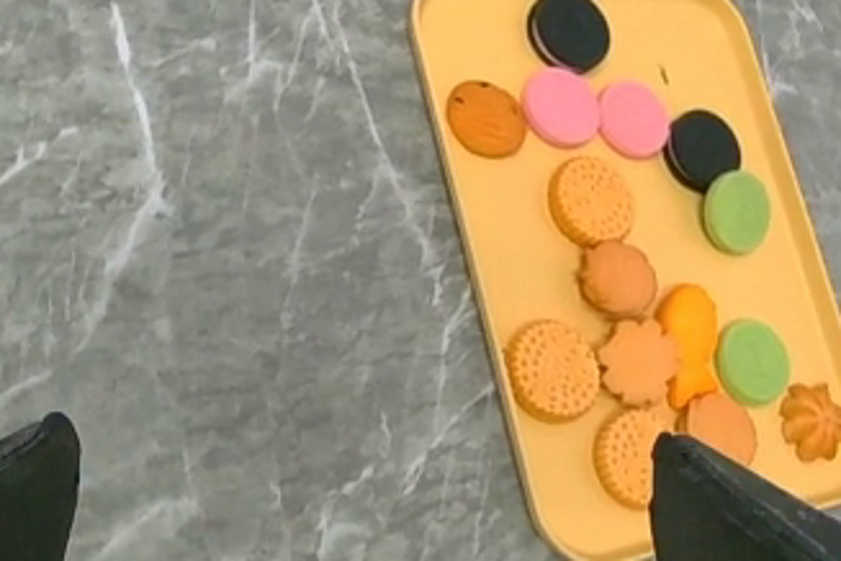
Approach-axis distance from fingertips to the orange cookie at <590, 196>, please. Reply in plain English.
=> The gripper's remaining advance to be level with the orange cookie at <590, 196> is 297mm.
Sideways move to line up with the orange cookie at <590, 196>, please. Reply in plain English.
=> Lining my fingers up with the orange cookie at <590, 196> takes a sideways move of 98mm right.
